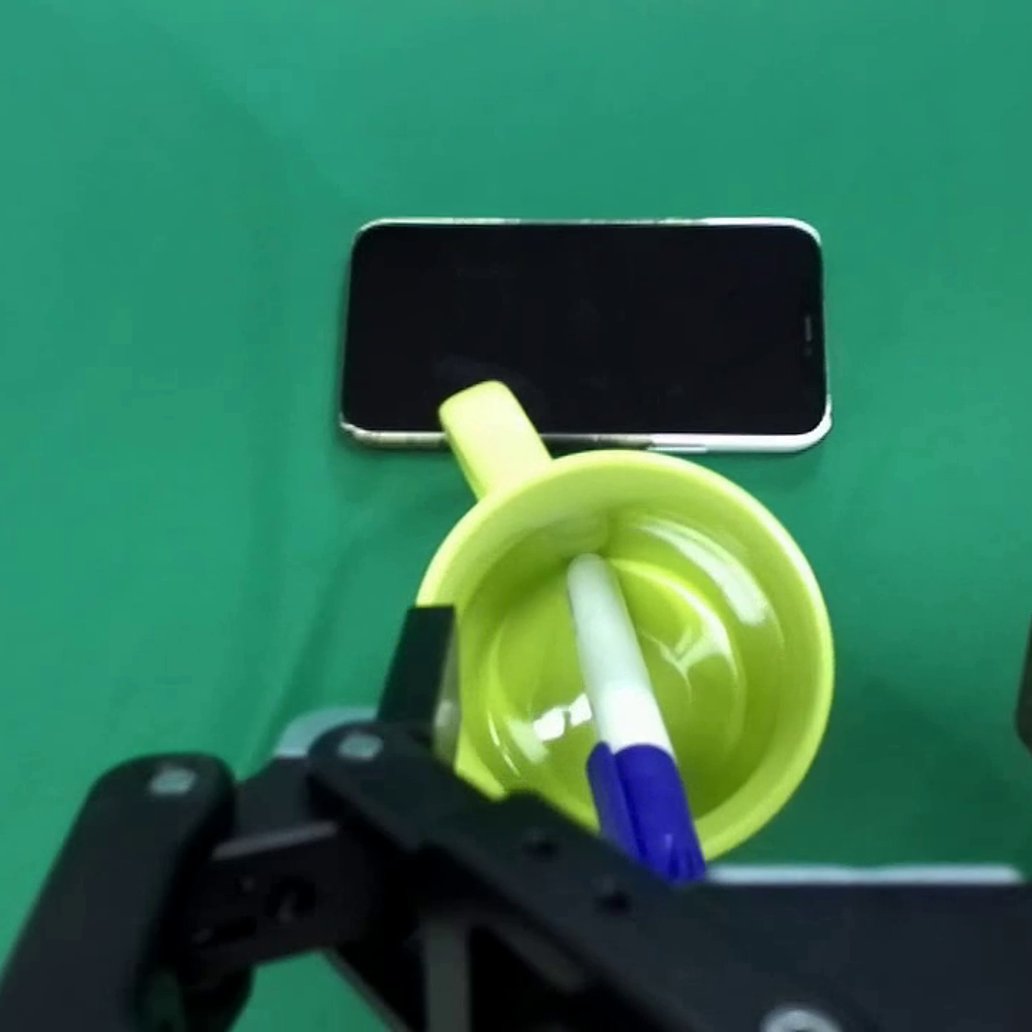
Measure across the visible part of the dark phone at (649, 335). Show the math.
Physical size ~ 14.7 cm
Edge pixels: (343, 335), (824, 335)
Size in the image = 824 - 343 = 481 px
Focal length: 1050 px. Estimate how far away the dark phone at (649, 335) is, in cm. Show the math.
Depth = focal length * physical size / size in the image = 1050 * 14.7 / 481 = 32.1 cm
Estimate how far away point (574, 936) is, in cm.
8.0
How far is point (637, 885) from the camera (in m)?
0.09
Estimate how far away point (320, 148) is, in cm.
34.8
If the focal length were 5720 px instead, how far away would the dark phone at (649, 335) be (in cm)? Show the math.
Depth = focal length * physical size / size in the image = 5720 * 14.7 / 481 = 174.8 cm
